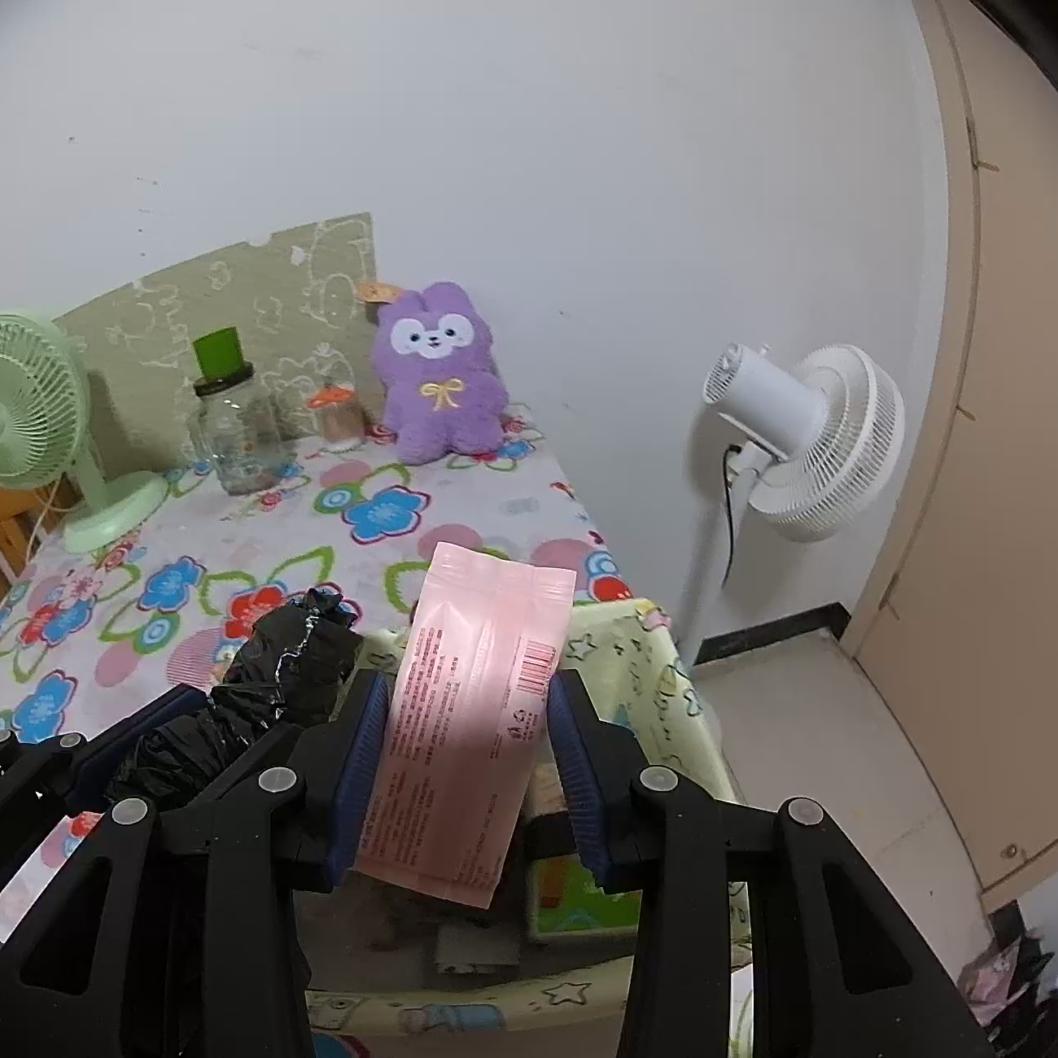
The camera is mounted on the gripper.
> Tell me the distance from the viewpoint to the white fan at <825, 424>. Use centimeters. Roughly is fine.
50 cm
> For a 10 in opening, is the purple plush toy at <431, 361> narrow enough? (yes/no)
yes
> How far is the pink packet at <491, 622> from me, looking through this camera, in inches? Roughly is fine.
5 in
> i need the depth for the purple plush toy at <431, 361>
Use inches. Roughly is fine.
20 in
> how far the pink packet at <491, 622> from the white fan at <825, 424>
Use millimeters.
609 mm
